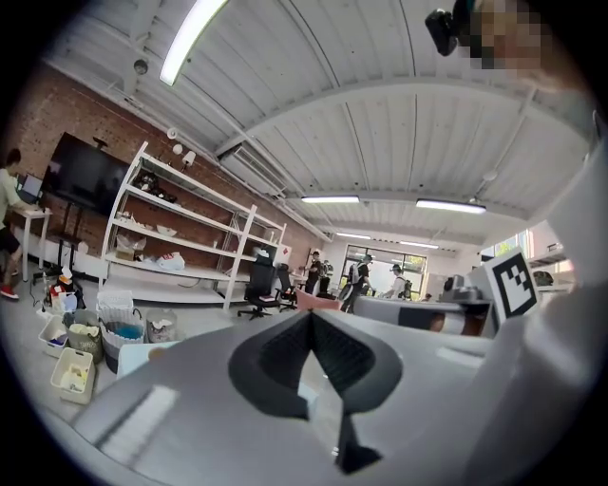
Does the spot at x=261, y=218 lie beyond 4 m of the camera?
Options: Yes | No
No
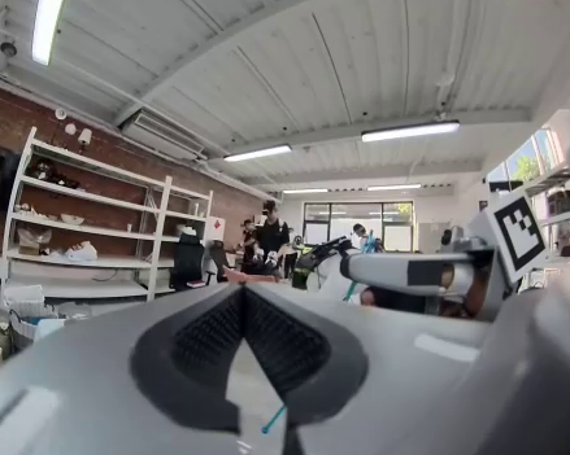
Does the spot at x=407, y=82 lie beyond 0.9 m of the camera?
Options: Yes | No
Yes
